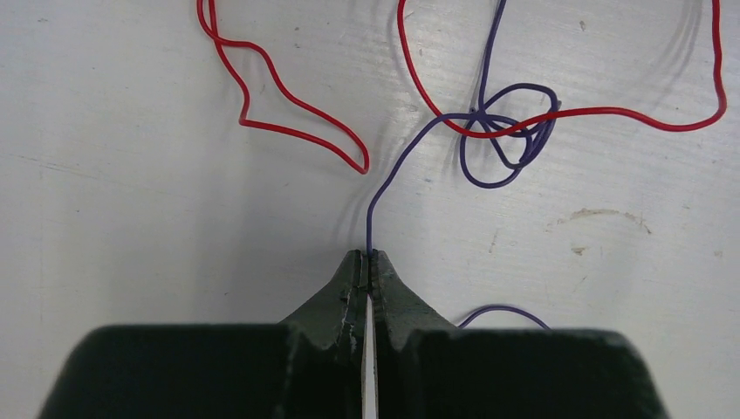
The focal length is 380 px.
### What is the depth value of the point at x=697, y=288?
around 0.161 metres

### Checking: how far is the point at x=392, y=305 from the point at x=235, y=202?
around 0.090 metres

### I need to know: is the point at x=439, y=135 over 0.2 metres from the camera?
no

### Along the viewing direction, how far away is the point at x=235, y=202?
around 0.150 metres

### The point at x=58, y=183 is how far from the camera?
around 0.146 metres

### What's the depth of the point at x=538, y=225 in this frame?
around 0.153 metres

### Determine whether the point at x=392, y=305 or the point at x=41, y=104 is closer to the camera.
the point at x=392, y=305

